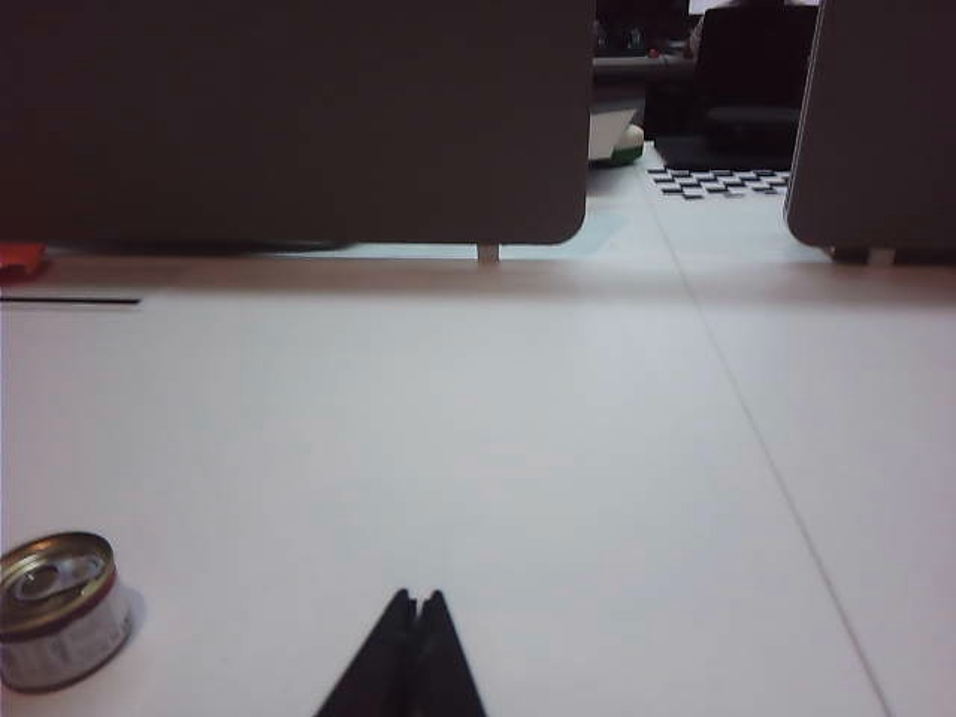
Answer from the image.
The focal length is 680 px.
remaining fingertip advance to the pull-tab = 12.8 cm
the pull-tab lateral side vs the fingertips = left
